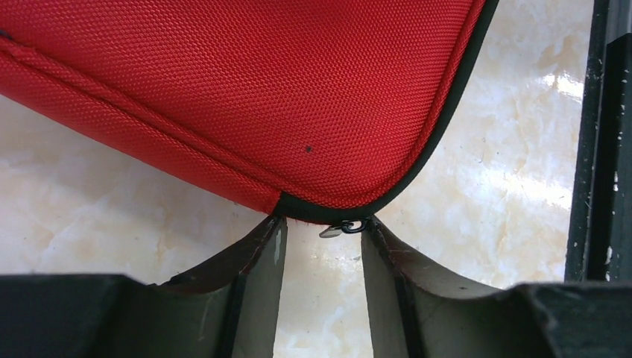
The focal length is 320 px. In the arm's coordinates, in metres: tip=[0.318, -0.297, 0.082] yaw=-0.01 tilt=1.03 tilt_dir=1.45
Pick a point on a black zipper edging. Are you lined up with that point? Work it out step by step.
Black zipper edging: pixel (293, 208)
Where the gripper would land, going straight down: (321, 220)
Error right in the picture ≈ -0.016 m
Error up in the picture ≈ 0.005 m
Picture right, in the arm's axes = (cos(yaw), sin(yaw)) = (cos(-0.01), sin(-0.01)) = (1.000, -0.010)
Picture up, in the arm's axes = (-sin(yaw), cos(yaw)) = (0.010, 1.000)
Move = error right × picture right + error up × picture up = -0.016 × (1.000, -0.010) + 0.005 × (0.010, 1.000) = (-0.016, 0.005) m
New position = tip + move = (0.318, -0.297) + (-0.016, 0.005) = (0.302, -0.292) m
Distance to move = √((-0.016)² + 0.005²) = 0.017 m
Lined up (within 0.02 m)? 0.017 < 0.02, so yes
